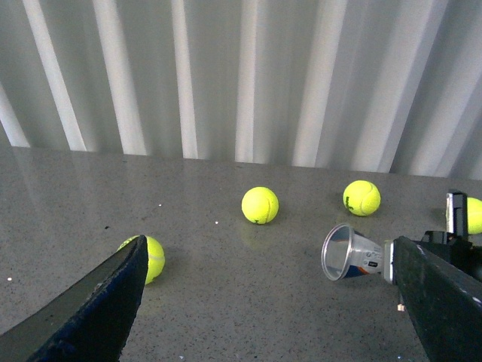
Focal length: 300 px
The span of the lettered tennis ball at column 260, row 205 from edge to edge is 0.065 m.
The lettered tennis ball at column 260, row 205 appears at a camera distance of 0.528 m.
